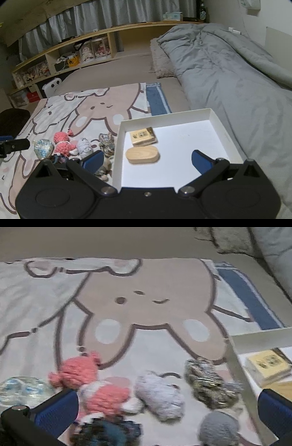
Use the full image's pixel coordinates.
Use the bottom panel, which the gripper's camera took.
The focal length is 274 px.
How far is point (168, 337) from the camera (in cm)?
50.1
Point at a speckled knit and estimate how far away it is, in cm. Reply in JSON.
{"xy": [209, 382], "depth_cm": 40.0}
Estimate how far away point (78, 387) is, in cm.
36.4
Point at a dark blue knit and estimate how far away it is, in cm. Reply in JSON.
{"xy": [105, 437], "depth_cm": 29.1}
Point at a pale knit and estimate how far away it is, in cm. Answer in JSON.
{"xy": [160, 391], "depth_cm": 37.0}
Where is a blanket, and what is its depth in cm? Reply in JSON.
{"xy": [22, 309], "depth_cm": 50.2}
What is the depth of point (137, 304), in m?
0.563
